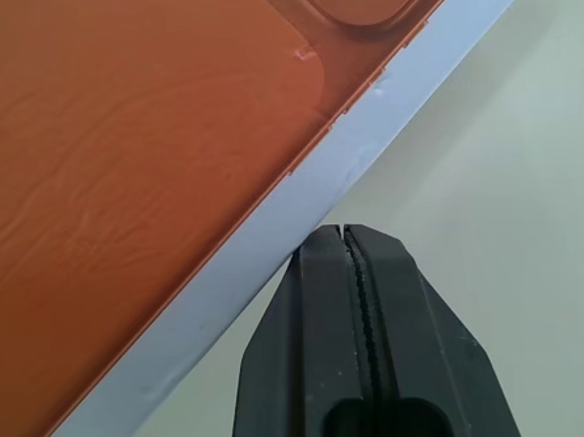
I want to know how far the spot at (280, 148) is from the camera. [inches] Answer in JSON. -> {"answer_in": 3.7}
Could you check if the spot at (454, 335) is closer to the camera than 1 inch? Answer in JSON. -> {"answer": false}
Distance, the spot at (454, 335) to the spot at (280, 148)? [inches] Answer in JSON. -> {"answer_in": 1.8}
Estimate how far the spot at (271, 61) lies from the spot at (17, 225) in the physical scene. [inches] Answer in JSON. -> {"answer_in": 2.1}
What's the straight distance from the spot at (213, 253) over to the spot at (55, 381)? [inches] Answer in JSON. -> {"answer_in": 1.3}
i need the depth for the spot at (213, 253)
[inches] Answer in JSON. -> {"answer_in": 3.5}
